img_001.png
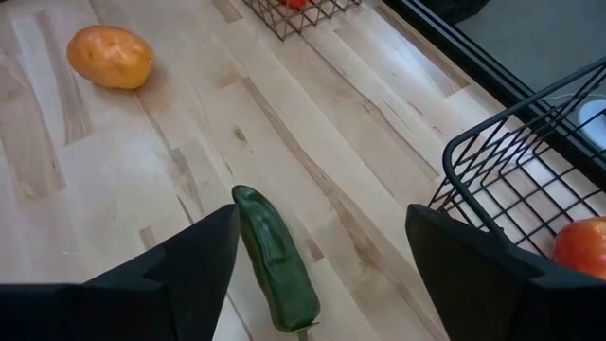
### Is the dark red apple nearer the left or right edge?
Right.

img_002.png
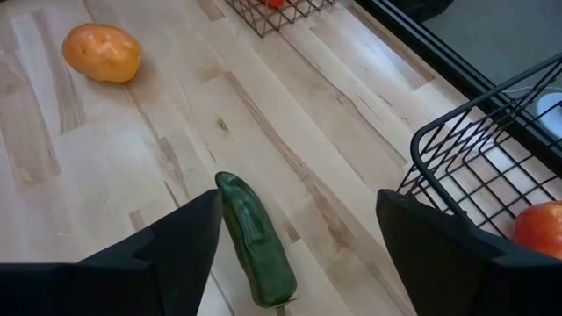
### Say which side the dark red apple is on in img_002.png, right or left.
Right.

